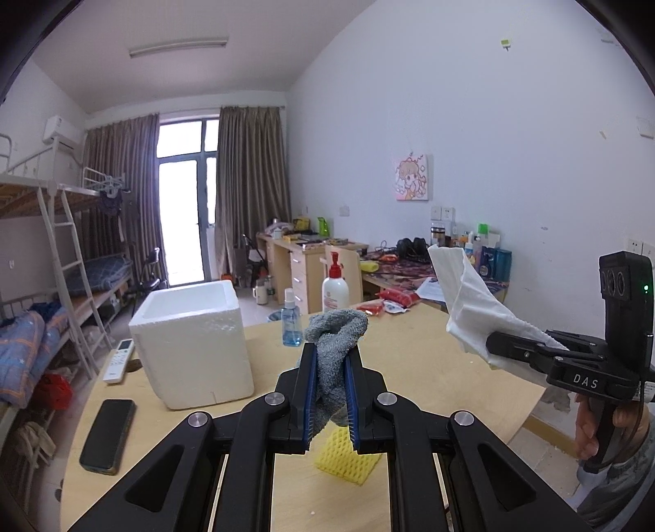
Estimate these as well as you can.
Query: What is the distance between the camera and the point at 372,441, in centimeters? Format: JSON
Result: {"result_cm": 6.4}
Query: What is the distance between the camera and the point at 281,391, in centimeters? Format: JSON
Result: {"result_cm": 8.7}
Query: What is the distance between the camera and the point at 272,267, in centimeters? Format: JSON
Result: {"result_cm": 276.5}
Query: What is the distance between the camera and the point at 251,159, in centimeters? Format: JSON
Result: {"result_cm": 319.7}
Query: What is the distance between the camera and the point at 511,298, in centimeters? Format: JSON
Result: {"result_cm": 99.2}
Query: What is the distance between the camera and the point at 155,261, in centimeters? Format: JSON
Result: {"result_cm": 225.3}
